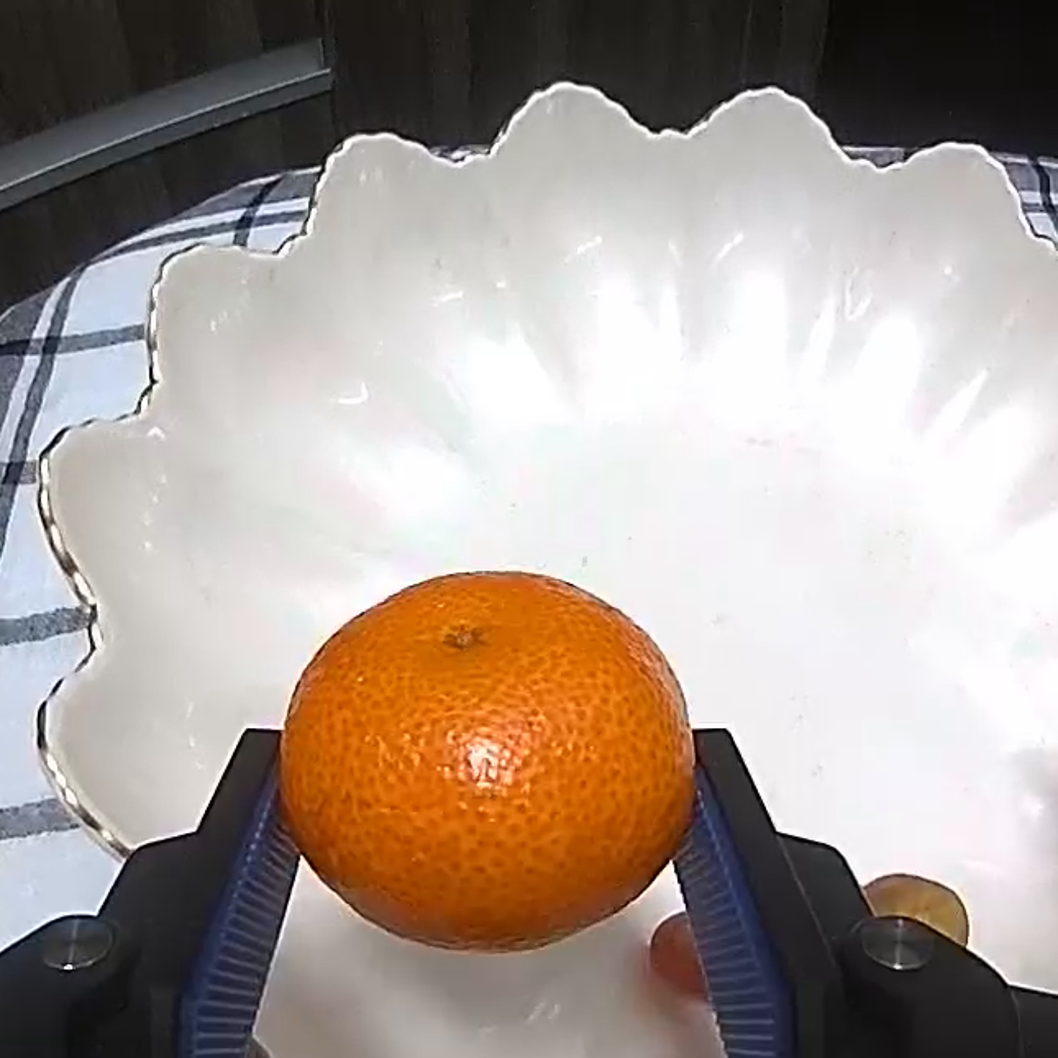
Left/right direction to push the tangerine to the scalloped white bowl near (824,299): right.
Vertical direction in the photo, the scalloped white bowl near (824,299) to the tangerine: down.
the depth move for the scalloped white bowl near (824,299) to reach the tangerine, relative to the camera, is closer
